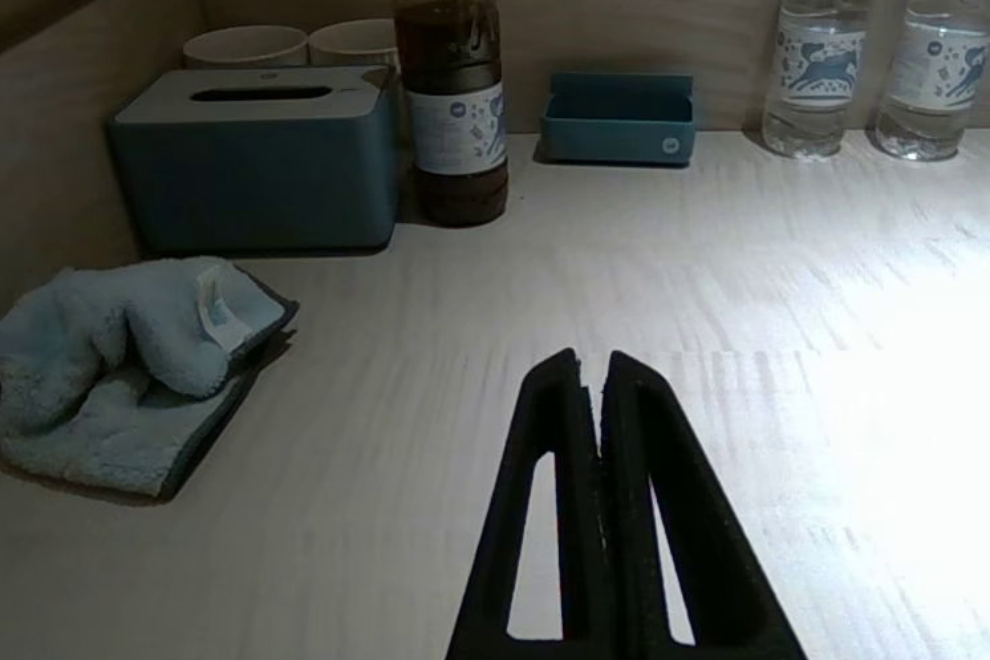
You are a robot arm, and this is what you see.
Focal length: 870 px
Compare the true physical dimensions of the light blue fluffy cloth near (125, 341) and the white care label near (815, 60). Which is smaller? the white care label
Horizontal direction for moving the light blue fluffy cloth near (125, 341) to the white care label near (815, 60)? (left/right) right
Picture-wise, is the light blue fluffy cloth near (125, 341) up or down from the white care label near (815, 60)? down
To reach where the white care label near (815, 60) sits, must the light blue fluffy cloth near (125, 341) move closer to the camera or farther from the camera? farther
